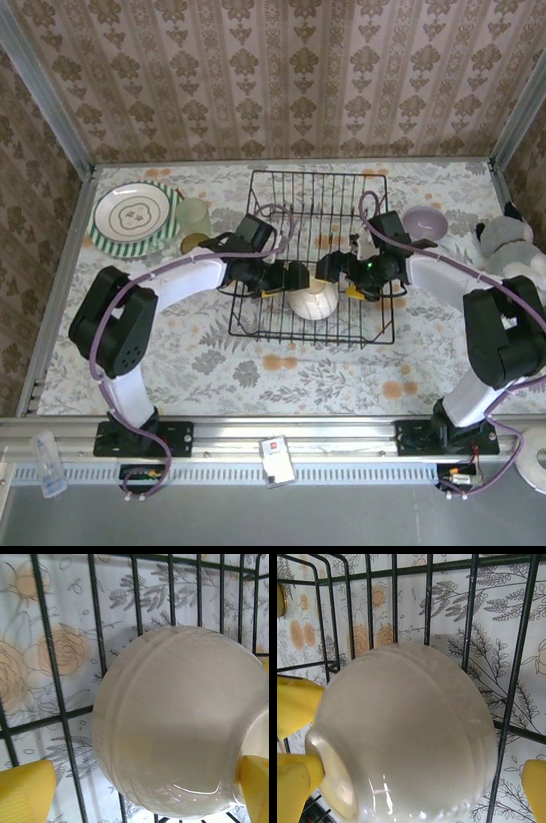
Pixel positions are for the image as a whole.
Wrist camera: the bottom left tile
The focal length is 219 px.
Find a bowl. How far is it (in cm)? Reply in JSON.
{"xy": [178, 722], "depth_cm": 9.0}
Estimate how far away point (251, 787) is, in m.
0.083
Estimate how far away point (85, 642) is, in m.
0.135
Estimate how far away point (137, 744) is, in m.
0.095
